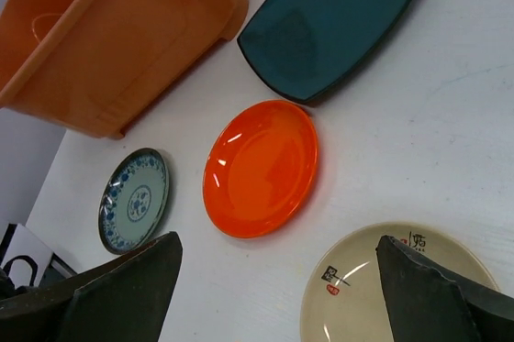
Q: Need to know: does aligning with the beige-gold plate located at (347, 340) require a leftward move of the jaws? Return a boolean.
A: False
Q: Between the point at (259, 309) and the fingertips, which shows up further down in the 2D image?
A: The point at (259, 309)
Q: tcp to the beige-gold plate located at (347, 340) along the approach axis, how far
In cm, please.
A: 1.2
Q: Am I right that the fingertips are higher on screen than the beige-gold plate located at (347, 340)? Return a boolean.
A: True
